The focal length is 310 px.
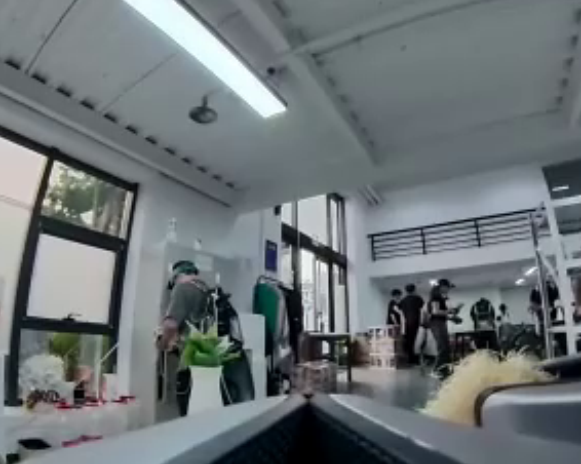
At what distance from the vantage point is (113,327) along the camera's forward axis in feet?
9.190

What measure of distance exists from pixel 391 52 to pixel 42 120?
288.5 centimetres

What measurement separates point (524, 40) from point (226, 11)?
2.052 m

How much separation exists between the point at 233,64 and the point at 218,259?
6.689 ft

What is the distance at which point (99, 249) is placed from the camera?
2.844m

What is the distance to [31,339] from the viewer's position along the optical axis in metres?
2.137

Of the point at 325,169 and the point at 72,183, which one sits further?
the point at 325,169

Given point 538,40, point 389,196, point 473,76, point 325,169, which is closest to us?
point 538,40

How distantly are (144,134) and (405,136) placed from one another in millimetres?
2669

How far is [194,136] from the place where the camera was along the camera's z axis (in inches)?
119.57

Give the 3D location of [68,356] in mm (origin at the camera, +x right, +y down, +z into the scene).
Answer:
(-2065, 1131, 2404)

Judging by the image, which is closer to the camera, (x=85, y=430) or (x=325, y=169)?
(x=85, y=430)

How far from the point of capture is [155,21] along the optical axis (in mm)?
1357

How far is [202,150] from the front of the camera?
10.862 feet

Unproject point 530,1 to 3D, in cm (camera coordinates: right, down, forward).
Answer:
(148.8, -148.4, 136.5)

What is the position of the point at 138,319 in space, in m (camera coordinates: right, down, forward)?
(-1.410, 0.798, 2.644)

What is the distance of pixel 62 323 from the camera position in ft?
7.873

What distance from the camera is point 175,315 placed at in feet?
6.748

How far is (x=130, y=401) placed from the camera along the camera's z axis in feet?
7.581

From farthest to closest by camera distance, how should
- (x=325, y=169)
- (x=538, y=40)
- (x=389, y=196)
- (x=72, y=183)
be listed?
1. (x=389, y=196)
2. (x=325, y=169)
3. (x=72, y=183)
4. (x=538, y=40)

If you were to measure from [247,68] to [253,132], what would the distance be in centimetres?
127.3

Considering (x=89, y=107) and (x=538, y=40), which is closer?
(x=538, y=40)

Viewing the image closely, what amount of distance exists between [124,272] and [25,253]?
0.986 metres
